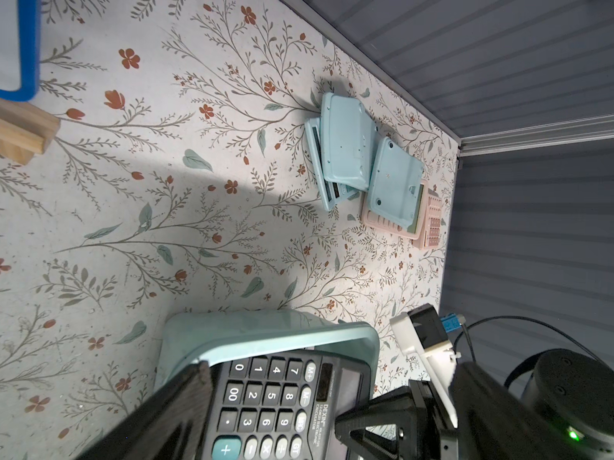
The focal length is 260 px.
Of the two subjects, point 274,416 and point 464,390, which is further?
point 274,416

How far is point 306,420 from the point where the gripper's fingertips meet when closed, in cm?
18.9

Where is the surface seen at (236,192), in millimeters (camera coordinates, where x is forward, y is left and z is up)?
(323, 83, 43)

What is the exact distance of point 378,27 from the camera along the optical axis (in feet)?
1.31

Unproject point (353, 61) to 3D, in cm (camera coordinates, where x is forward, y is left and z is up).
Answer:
(42.0, -7.9, 26.0)

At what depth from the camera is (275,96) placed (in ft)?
1.12

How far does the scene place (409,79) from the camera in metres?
0.50

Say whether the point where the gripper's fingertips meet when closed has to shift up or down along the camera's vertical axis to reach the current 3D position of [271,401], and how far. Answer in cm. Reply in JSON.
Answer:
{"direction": "down", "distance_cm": 9.2}

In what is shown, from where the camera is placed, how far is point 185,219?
292mm

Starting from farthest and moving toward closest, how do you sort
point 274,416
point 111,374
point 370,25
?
point 370,25, point 111,374, point 274,416

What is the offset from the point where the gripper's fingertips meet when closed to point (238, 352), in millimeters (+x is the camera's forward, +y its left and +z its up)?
(90, 55, -30)

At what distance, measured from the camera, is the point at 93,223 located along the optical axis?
24.8 cm

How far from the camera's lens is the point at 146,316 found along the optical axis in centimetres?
27.8

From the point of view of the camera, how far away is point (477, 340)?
66.0 cm

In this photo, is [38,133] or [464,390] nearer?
[464,390]

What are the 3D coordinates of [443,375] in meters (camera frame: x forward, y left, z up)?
(0.221, -0.123, -0.121)

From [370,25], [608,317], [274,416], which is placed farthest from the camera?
[608,317]

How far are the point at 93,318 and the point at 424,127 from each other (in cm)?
62.5

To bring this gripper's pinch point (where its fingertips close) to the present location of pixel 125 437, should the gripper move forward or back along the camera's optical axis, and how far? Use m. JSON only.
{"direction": "back", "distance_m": 0.030}

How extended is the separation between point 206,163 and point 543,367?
350 millimetres

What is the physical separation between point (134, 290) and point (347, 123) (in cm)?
31.3

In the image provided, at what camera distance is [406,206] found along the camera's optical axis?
43.4 cm

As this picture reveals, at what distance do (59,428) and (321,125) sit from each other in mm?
397

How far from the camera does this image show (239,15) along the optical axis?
30.7 centimetres

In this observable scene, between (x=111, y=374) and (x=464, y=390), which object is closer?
(x=464, y=390)

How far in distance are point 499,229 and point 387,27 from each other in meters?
0.54

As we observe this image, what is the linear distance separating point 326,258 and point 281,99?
0.23m
